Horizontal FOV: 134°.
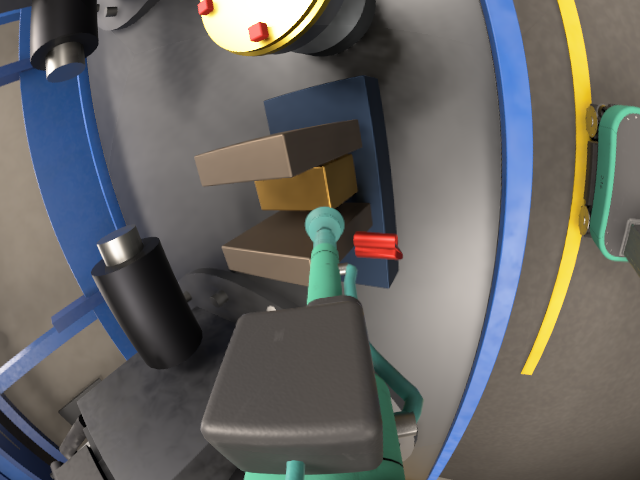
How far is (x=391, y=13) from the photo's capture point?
0.245 metres

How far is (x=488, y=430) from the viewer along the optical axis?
159.3 cm

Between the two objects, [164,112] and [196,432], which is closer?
[196,432]

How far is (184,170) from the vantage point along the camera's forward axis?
588 millimetres

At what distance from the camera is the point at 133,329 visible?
1.519 ft

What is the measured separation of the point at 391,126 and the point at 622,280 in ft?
4.845

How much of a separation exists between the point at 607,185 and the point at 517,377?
133.4 centimetres

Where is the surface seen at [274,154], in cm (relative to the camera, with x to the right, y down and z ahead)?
(-3.4, -6.4, 19.6)

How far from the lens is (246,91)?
1.322ft

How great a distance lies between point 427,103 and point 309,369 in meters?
0.329

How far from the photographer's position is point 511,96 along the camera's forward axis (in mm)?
193

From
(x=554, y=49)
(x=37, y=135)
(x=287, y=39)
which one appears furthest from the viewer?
(x=37, y=135)

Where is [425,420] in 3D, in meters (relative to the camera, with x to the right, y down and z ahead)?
(0.267, 0.457, 0.555)

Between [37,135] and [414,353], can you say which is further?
[37,135]

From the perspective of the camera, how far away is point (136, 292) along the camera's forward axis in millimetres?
446

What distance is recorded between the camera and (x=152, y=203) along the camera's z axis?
760mm

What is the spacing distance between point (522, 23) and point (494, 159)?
38.53 inches

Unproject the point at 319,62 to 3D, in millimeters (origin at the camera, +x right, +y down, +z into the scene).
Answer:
(-1, -244, 323)

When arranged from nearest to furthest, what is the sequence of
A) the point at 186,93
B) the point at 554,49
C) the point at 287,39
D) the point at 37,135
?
the point at 287,39 → the point at 186,93 → the point at 554,49 → the point at 37,135

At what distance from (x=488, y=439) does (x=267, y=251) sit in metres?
2.706

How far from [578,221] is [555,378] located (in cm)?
107.5

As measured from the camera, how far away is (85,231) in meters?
0.961
